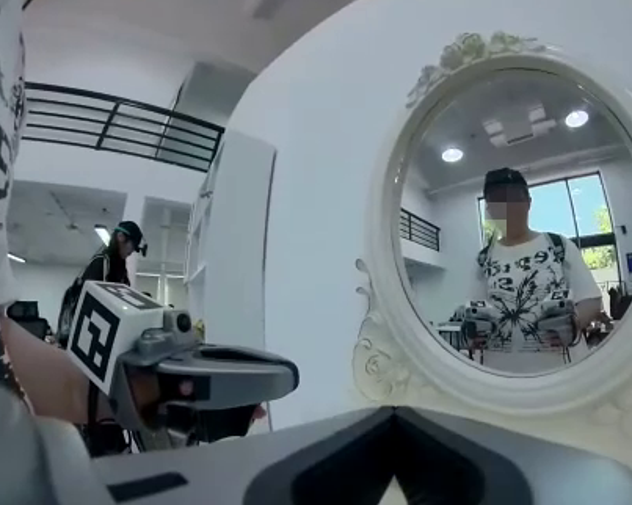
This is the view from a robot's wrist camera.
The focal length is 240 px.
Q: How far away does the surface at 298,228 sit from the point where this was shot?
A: The surface at 298,228 sits about 0.769 metres away.
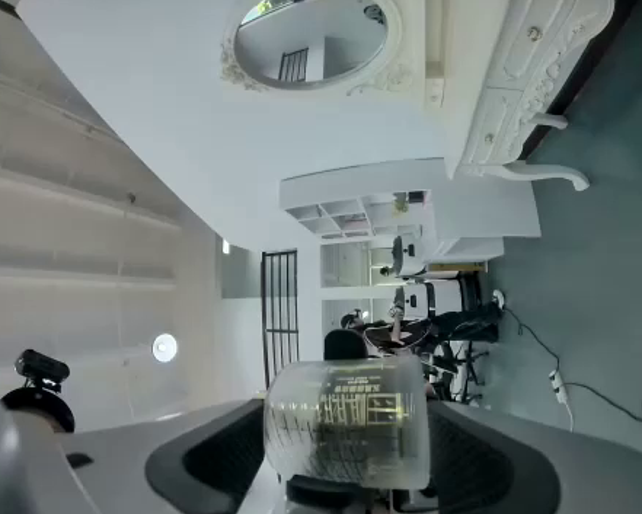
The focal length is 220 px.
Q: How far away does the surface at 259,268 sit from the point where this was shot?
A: The surface at 259,268 sits about 4.496 metres away.
